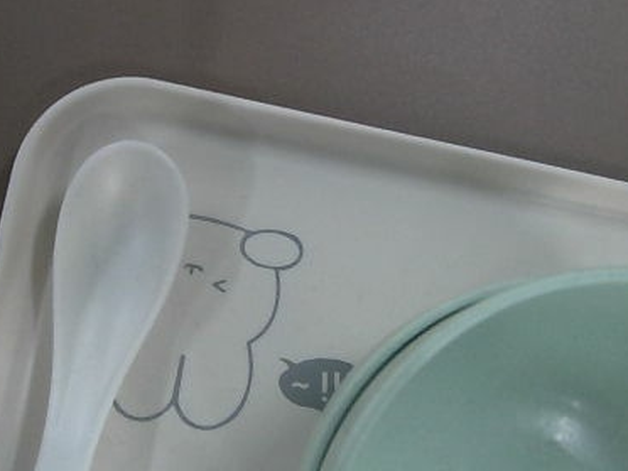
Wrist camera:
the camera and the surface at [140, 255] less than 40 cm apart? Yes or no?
Yes.
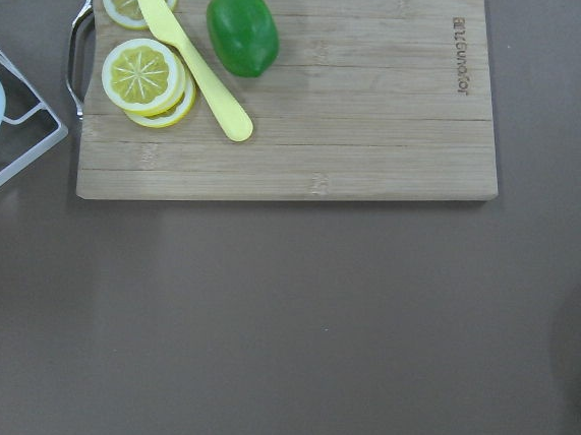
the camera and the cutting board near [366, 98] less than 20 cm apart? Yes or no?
No.
